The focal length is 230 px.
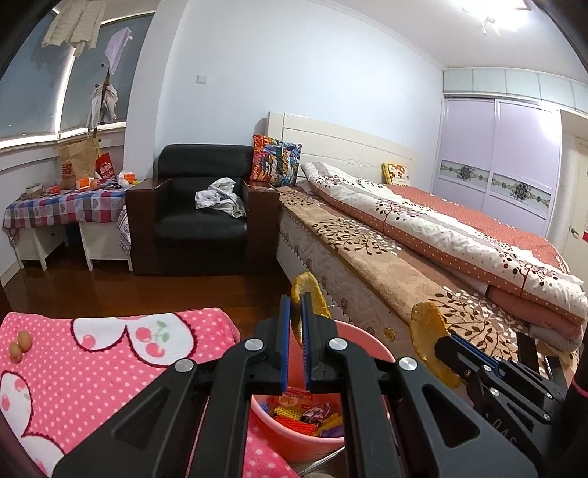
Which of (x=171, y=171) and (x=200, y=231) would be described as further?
(x=171, y=171)

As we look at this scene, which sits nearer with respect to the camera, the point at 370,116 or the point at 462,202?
the point at 370,116

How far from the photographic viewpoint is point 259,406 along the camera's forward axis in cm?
20.3

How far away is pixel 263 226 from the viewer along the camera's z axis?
1312 millimetres

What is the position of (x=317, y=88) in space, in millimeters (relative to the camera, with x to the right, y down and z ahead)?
(208, -1433, 1743)

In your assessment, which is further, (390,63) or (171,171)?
(390,63)

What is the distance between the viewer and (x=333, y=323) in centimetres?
9.9

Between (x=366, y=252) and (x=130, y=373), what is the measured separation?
71.8 cm

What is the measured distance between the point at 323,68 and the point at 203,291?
2.149m

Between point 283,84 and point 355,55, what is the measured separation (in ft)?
3.013

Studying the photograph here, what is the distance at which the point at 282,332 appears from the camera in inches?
3.53

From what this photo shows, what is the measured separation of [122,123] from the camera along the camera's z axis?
1278 millimetres

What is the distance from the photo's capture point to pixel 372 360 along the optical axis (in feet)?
0.228

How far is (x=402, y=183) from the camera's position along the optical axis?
81.71 inches

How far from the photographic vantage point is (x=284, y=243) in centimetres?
130.7

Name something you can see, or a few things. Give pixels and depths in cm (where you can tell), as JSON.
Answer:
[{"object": "cluttered checkered table", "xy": [65, 206]}, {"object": "bed", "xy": [422, 253], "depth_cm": 71.1}, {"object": "black armchair", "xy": [201, 217], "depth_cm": 124.0}, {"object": "pink bucket", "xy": [361, 340]}, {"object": "pink polka-dot cloth", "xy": [91, 360]}]

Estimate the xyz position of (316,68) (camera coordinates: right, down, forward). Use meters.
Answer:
(0.207, -1.631, 1.664)

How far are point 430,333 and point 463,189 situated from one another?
3015 millimetres
